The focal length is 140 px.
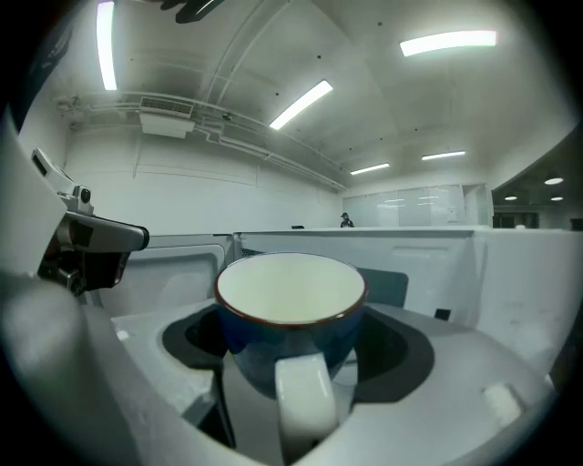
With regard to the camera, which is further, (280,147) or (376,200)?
(376,200)

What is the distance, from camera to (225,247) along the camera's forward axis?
0.274 m

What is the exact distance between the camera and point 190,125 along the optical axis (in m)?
1.822

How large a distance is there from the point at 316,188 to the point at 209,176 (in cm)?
378.6

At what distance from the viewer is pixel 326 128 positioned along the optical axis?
3391 millimetres

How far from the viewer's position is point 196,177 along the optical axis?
8.486 feet

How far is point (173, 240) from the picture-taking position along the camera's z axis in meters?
0.211

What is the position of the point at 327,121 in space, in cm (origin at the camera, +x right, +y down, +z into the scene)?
(96.0, -303.9, 307.7)

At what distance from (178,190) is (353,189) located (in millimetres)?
6310

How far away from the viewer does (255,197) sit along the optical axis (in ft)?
11.691

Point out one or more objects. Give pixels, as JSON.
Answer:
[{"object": "white handle", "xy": [305, 399]}]

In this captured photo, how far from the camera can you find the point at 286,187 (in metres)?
4.245

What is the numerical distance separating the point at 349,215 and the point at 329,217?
1.082m

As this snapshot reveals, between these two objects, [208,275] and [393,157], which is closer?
[208,275]

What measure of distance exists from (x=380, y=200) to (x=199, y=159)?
6.153m

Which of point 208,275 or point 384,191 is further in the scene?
point 384,191

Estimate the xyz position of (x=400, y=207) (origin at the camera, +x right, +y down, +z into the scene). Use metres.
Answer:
(4.076, -0.984, 4.363)

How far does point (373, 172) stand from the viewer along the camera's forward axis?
5022mm
